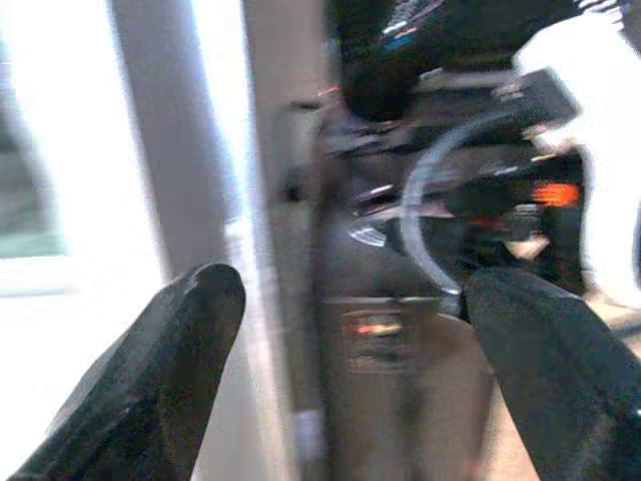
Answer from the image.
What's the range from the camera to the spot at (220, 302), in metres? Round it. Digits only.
0.09
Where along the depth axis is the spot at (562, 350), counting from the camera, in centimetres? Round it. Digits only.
7
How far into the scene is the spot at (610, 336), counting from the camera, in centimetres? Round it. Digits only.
7
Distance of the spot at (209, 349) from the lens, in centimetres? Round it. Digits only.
8
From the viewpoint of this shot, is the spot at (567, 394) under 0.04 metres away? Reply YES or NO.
NO
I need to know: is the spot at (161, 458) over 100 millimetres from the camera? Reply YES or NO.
NO
